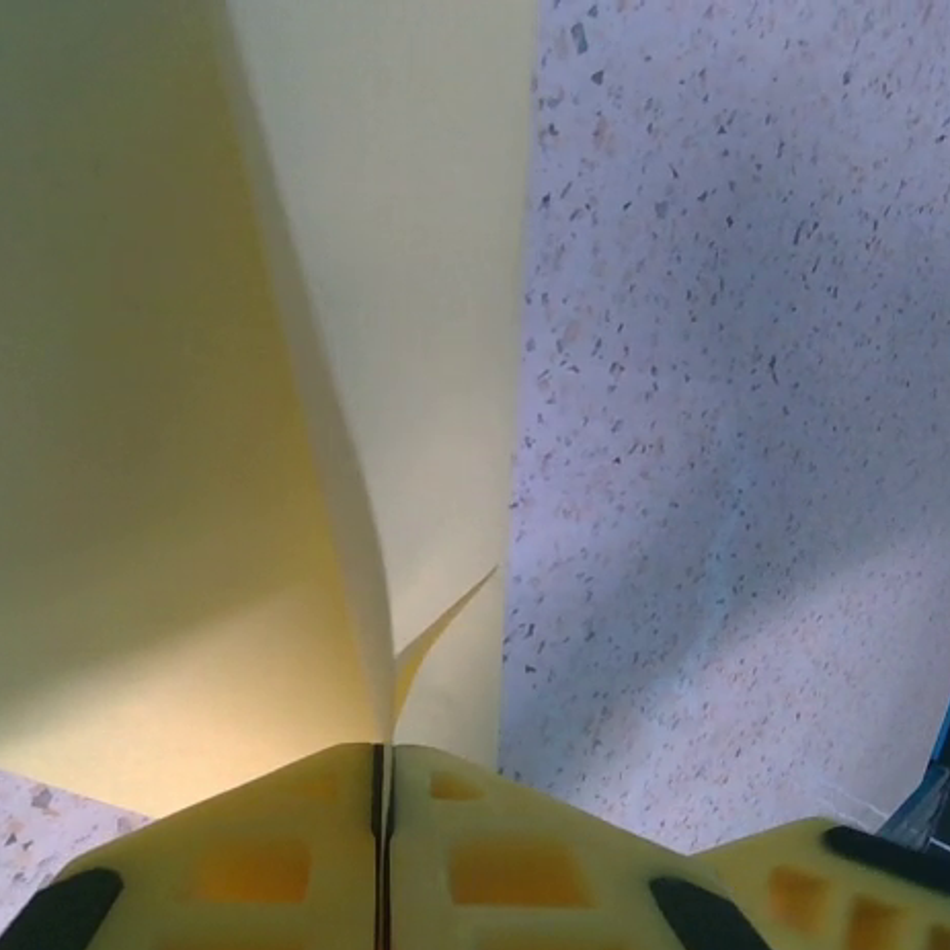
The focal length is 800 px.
Am I supposed to move up or down in my camera frame to point at the paper at pixel (128, 411)?
Answer: up
How far do I shift left or right to line up with the paper at pixel (128, 411) (centimetres)?
Answer: left: 3.1cm
how far forward must the claw go to be level with the paper at pixel (128, 411)
In centimetres, please.
Answer: 2.2cm
